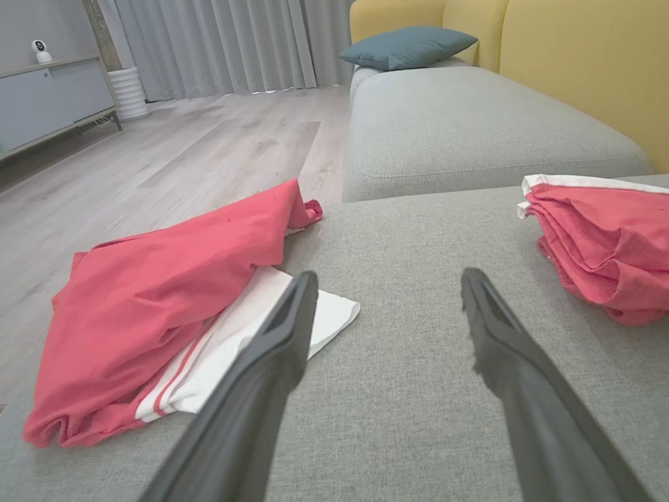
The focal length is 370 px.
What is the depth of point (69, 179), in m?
1.756
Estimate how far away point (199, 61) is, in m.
3.333
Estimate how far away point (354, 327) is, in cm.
26.4
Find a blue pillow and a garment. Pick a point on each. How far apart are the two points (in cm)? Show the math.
Blue pillow: pixel (412, 47), depth ≈ 156.0 cm
Garment: pixel (644, 254), depth ≈ 20.6 cm
Difference across the image ≈ 87.5 cm
Depth difference = 156.0 - 20.6 = 135.4 cm
Distance = √(difference across the image² + depth difference²) = √(87.5² + 135.4²) = 161.2 cm
